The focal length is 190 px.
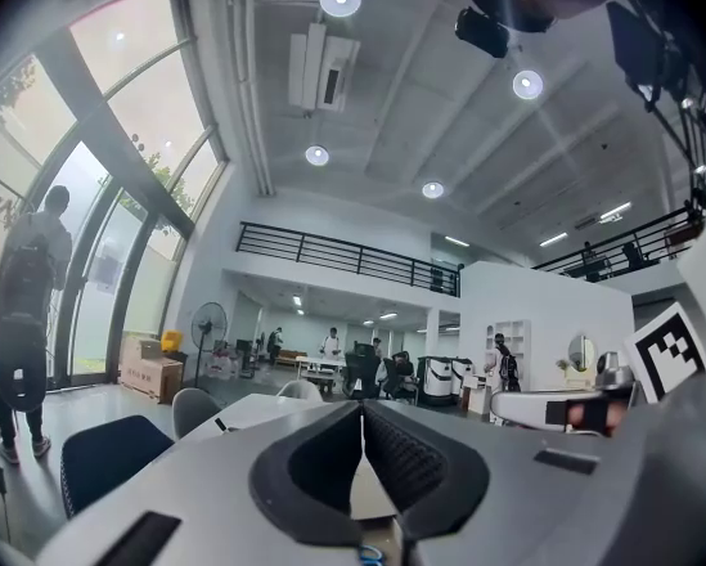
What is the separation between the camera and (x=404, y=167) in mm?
4692

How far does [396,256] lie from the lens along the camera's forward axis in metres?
4.846

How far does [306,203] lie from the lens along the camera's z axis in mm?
4869

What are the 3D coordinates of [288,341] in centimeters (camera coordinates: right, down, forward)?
(-210.9, 189.3, 597.3)

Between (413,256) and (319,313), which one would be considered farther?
(319,313)

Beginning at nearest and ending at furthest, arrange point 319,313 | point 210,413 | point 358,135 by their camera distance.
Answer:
point 210,413, point 358,135, point 319,313

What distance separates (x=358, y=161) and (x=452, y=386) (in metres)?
5.855

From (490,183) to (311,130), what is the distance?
480.4 centimetres

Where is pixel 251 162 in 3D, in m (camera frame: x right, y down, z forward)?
(-2.263, -2.734, 3.754)

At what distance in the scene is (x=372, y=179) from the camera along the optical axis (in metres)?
5.246

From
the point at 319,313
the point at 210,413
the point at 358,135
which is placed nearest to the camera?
the point at 210,413

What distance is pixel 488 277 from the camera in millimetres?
3989

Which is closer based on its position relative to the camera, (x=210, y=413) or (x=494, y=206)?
(x=210, y=413)

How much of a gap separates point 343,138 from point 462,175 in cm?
312.4

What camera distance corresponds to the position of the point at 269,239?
4404 mm

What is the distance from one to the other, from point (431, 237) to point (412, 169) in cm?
208.1

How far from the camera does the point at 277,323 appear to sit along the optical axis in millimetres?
6082

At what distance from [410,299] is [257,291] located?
436.5 cm

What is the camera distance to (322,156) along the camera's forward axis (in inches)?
150.51

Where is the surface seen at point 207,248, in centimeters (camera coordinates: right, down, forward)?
(-274.3, -68.9, 318.7)

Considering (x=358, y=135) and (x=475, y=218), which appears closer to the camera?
(x=358, y=135)

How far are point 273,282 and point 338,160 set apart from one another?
11.889ft

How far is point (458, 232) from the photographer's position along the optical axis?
17.780 ft
